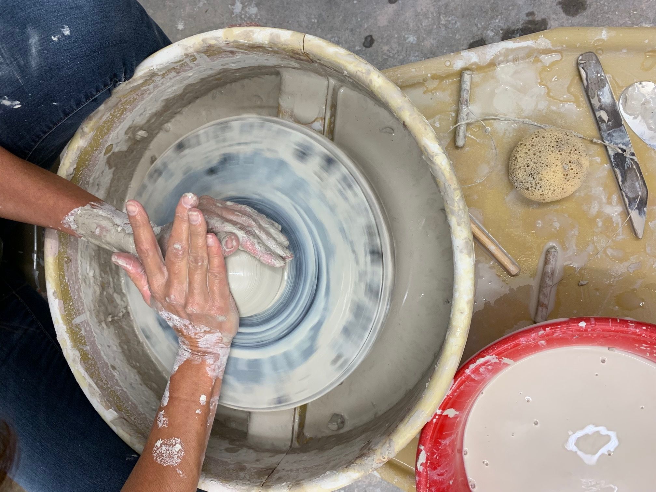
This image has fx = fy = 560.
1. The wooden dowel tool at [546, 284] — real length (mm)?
Somewhere around 84 mm.
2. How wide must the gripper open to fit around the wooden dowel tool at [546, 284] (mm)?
15 mm, roughly.
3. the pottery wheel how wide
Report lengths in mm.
The pottery wheel: about 288 mm.
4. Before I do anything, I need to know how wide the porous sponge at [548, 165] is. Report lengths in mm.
73 mm or so.
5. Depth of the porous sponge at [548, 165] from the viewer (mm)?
Somewhere near 569 mm.
